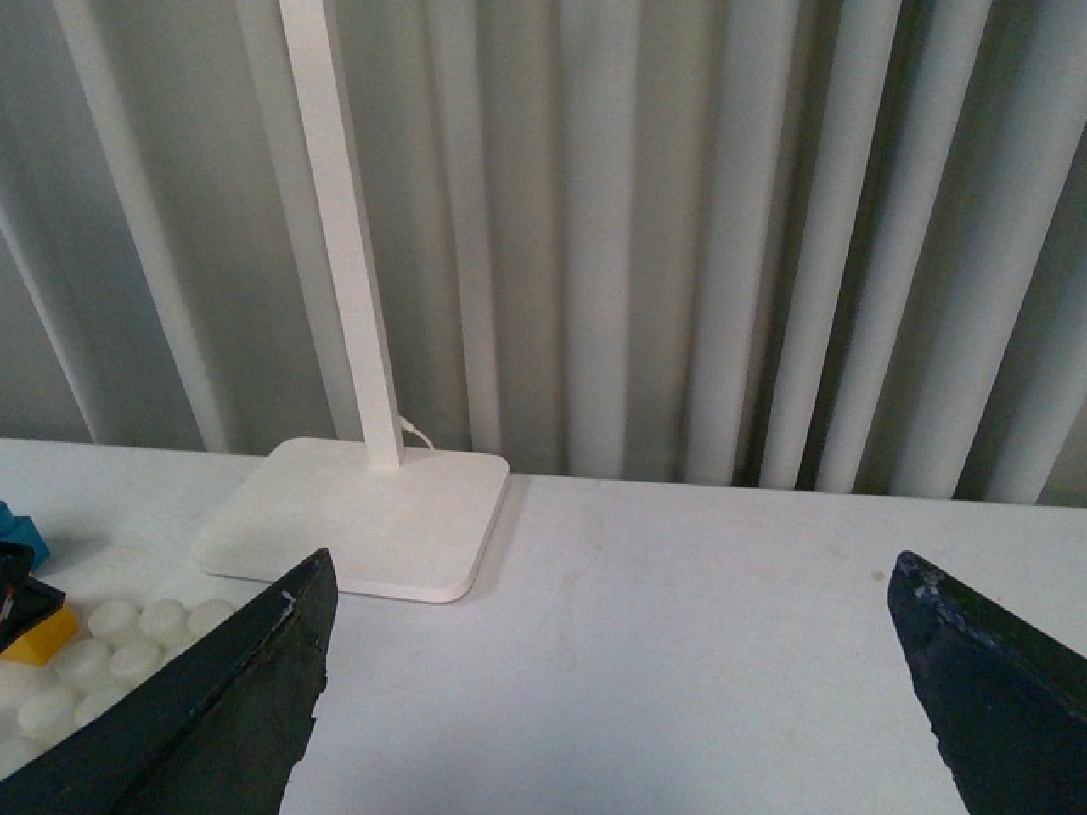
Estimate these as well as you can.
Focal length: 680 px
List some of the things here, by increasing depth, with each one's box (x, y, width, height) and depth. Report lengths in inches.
yellow block: [0, 604, 80, 62]; 16.7 in
blue block: [0, 501, 49, 69]; 18.9 in
white desk lamp: [192, 0, 316, 603]; 20.4 in

